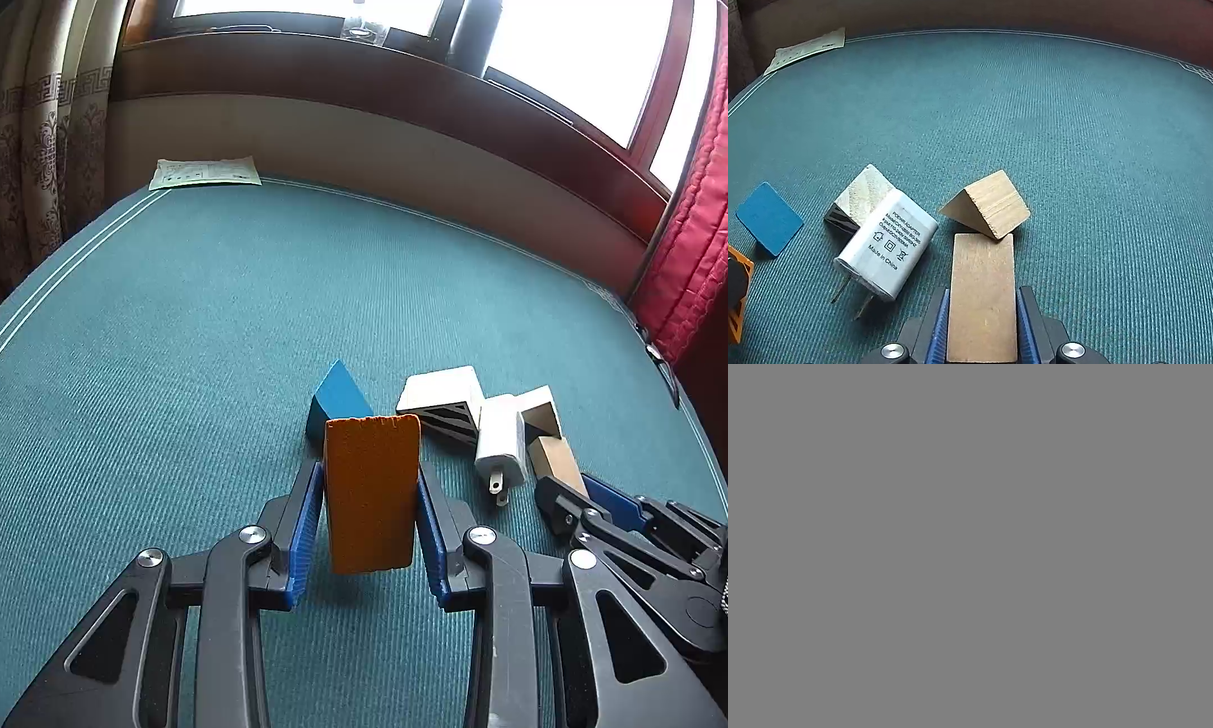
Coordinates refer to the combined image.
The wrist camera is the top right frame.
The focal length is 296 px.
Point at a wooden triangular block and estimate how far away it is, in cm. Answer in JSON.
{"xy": [987, 209], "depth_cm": 13.3}
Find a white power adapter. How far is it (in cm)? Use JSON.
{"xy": [886, 250], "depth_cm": 11.9}
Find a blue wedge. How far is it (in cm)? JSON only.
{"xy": [769, 224], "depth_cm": 14.0}
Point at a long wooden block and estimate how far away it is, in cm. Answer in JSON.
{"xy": [982, 303], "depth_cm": 11.3}
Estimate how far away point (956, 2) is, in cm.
38.2
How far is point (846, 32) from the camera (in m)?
0.422
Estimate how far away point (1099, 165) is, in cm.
18.4
